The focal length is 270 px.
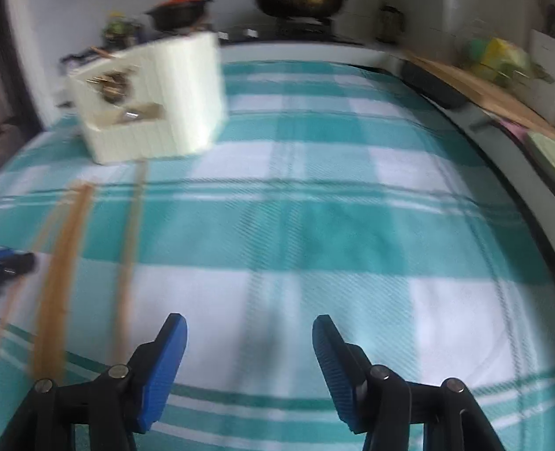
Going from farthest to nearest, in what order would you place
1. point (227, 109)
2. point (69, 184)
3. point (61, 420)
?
point (227, 109)
point (69, 184)
point (61, 420)

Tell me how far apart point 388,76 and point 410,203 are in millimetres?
523

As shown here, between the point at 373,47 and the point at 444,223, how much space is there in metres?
0.670

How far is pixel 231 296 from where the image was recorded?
155mm

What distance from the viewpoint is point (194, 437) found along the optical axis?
0.314ft

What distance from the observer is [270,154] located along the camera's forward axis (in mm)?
271

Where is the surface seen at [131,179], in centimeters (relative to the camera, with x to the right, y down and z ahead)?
(-15.0, -5.0, 25.0)

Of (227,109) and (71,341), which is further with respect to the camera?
(227,109)

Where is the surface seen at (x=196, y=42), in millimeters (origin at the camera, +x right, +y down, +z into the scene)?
(-74, -186, 219)

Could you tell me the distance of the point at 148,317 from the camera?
0.143 m

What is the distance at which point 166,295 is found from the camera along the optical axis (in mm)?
155

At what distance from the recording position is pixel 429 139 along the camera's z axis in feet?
1.010

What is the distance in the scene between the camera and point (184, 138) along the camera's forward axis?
0.259 meters

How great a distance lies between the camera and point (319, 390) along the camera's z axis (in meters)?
0.115

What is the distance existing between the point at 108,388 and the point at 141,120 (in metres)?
0.259

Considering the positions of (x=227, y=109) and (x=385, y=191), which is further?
(x=227, y=109)

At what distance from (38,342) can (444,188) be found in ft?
1.196

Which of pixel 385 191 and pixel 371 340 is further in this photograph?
pixel 385 191

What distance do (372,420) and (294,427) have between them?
0.203ft

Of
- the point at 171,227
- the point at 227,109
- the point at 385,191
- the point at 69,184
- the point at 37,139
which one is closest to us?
the point at 171,227

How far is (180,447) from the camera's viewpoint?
91 mm

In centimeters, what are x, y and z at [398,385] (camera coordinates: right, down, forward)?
(3.8, 4.7, 6.5)

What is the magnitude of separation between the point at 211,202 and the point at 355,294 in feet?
0.439
